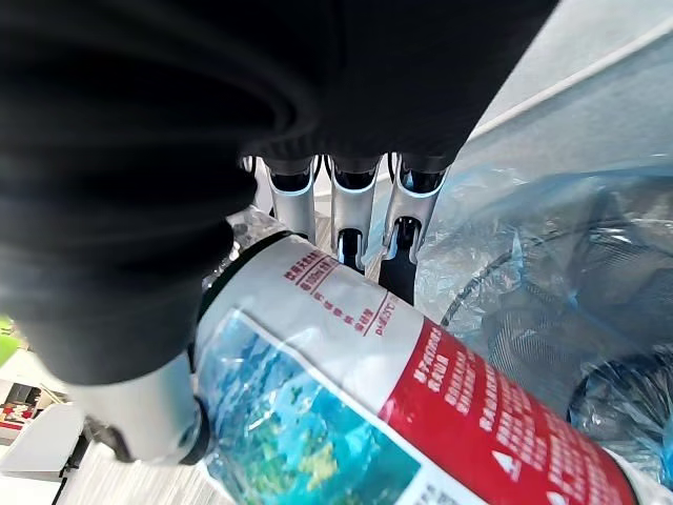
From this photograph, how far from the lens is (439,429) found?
76 millimetres

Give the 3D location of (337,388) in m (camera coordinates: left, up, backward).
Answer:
(-0.002, -0.030, -0.077)

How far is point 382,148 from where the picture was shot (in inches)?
2.89

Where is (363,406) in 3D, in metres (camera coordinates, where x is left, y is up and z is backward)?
(-0.009, -0.033, -0.076)

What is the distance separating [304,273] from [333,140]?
0.04 m

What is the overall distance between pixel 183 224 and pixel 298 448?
57 mm

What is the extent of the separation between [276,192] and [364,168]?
44mm

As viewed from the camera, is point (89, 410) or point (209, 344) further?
point (209, 344)

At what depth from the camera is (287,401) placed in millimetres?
78

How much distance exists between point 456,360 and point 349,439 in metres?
0.04

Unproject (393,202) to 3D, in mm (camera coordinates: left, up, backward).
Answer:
(-29, 27, -138)

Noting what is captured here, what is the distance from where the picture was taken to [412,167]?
0.10 m

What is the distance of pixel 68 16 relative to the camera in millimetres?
33

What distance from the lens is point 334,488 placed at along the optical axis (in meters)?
0.07

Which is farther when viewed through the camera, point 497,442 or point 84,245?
point 497,442

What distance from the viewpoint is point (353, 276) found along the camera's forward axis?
0.332 feet

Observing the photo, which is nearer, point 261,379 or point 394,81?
point 394,81

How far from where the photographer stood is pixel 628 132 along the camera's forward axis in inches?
9.27

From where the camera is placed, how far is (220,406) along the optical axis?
0.08m

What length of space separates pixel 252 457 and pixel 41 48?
84 mm
